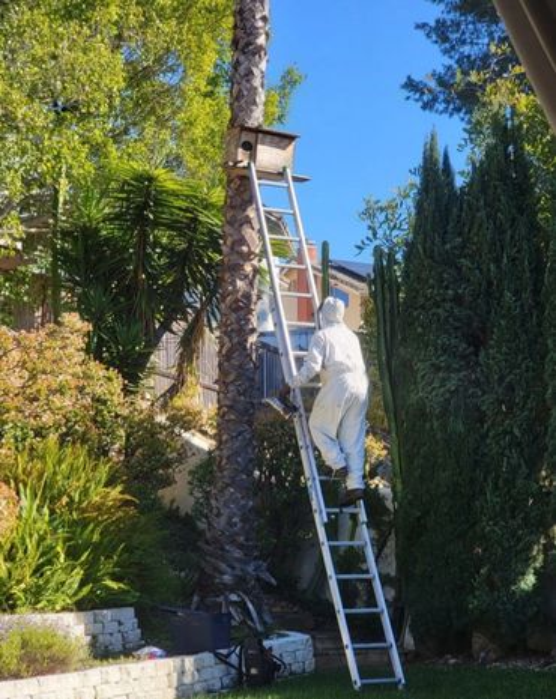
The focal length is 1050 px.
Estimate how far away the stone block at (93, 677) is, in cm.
778.1
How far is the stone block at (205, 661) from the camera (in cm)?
880.5
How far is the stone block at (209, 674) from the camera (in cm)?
878.9
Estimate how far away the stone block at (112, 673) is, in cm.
792.6
